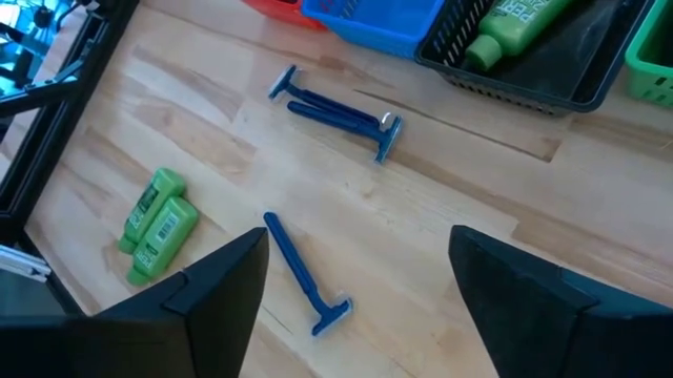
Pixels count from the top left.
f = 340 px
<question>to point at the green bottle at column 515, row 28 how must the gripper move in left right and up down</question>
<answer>Right 0.114 meters; up 0.077 meters</answer>
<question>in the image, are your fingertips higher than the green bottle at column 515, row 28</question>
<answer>No</answer>
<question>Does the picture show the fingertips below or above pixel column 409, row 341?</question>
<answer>Above</answer>
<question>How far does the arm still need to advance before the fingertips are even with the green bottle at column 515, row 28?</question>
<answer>Approximately 0.164 meters</answer>
